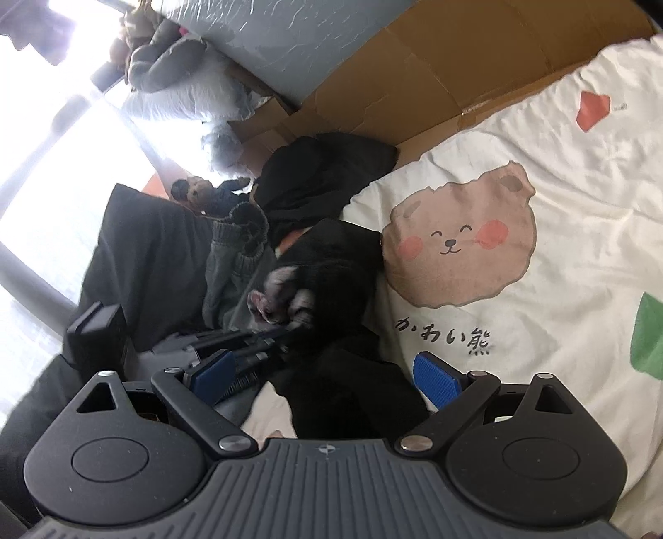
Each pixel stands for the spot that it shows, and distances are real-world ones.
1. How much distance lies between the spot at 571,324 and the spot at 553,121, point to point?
The distance of the spot at 571,324 from the spot at 553,121 is about 26.5 centimeters.
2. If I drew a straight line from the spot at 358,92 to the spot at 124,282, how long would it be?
The distance from the spot at 358,92 to the spot at 124,282 is 68.7 centimeters.
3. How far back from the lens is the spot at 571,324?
From the look of it, the spot at 571,324 is 16.6 centimeters from the camera.
